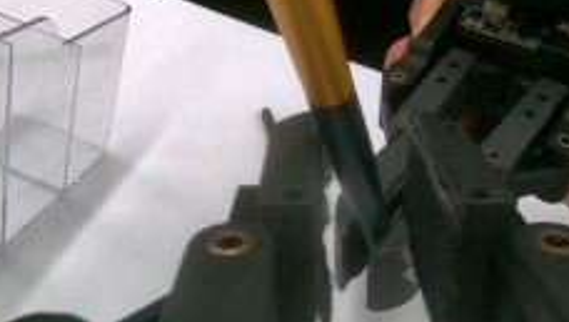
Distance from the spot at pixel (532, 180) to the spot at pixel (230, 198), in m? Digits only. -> 0.179
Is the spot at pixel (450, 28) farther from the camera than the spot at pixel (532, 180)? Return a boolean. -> True
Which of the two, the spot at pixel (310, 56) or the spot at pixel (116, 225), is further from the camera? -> spot at pixel (116, 225)
